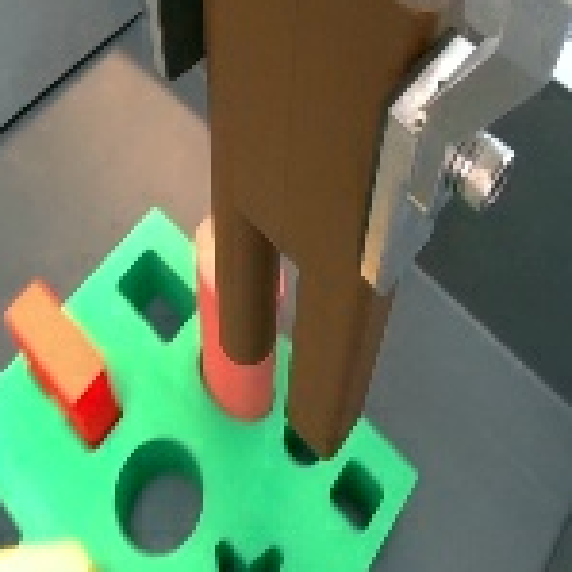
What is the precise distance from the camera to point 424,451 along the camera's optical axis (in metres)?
0.43

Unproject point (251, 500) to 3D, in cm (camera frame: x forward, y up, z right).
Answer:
(35.6, -9.5, -2.1)

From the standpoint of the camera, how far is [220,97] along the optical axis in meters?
0.17

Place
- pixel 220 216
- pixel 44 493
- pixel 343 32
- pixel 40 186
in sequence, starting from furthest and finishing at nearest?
pixel 40 186
pixel 44 493
pixel 220 216
pixel 343 32

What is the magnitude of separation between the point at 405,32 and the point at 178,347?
0.996 feet

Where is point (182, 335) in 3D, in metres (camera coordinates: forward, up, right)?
(0.395, -0.025, -0.069)

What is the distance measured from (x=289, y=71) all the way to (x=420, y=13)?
4.0 cm

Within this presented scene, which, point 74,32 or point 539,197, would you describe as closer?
point 539,197

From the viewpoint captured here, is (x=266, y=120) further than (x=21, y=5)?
No

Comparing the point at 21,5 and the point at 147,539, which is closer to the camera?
the point at 147,539

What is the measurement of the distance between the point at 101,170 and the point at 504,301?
0.34m

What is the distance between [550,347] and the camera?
1.451ft

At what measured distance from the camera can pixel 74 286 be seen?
0.46 metres

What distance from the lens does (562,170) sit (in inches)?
14.97

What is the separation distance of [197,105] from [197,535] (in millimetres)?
308

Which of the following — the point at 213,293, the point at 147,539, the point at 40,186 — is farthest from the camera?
the point at 40,186

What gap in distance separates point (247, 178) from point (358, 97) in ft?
0.18

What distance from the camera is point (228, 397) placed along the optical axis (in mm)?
358

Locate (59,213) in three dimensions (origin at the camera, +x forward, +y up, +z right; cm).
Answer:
(48.7, 4.6, -18.9)

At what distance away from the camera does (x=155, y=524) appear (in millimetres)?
392

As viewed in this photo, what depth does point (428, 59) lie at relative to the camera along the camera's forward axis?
0.11 meters

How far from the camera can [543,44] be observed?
0.09m
